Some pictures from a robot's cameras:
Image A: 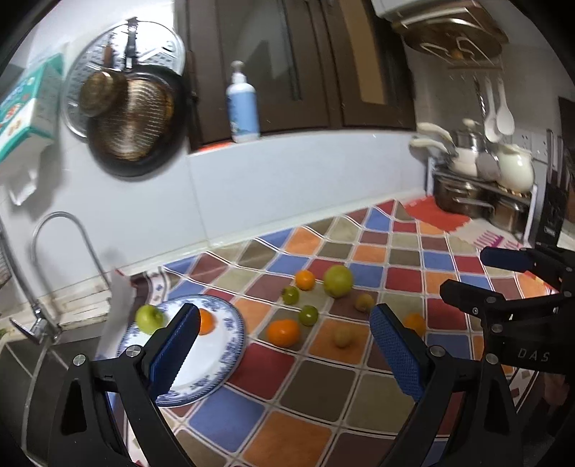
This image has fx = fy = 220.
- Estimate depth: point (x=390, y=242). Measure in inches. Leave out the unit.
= 18.5
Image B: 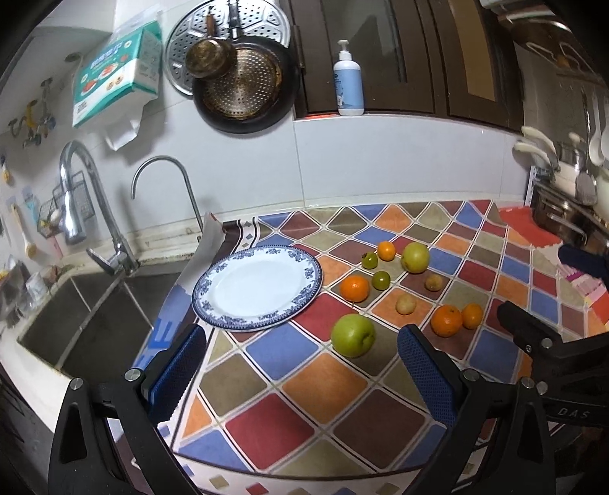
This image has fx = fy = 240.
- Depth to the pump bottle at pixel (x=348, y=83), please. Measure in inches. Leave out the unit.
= 16.1
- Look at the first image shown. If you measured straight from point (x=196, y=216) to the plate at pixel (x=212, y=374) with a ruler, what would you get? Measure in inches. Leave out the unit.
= 12.4
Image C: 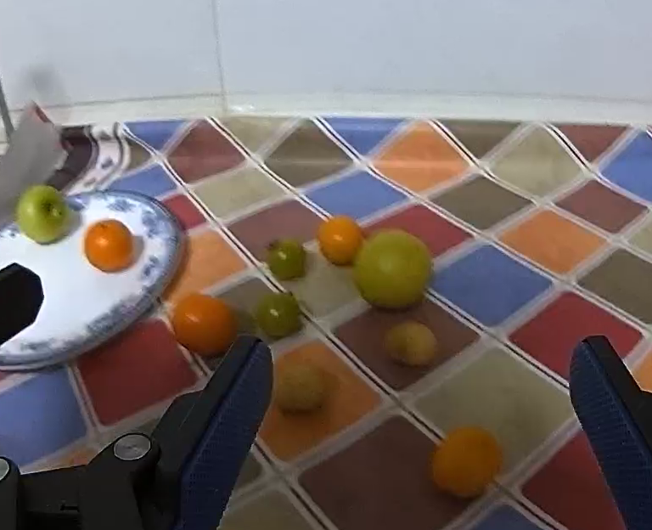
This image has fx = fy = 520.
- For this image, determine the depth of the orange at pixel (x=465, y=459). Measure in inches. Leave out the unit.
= 8.8
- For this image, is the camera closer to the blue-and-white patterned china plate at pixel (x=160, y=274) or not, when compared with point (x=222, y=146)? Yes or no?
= Yes
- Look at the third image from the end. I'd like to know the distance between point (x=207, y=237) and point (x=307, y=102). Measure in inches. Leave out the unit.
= 16.4
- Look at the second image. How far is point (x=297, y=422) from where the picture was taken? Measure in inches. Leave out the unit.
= 7.2
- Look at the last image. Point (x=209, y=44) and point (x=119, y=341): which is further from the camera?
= point (x=209, y=44)
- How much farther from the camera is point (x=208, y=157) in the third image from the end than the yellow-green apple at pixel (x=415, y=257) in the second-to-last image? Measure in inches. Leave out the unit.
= 2.2
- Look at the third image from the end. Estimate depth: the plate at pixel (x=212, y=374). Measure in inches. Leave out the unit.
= 8.9
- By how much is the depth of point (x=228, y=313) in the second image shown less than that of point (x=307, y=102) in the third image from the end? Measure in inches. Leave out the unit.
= 6.3
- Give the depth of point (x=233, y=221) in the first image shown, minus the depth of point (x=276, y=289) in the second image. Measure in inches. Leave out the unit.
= 4.2
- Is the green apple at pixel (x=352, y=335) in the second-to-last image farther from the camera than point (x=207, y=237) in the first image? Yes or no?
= No
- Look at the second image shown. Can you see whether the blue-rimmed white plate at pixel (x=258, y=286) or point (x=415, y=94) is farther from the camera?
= point (x=415, y=94)
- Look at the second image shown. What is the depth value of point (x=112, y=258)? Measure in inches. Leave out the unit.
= 17.7
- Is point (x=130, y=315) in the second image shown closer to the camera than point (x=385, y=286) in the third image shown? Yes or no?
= No
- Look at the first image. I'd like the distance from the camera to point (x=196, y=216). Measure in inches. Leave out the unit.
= 17.1
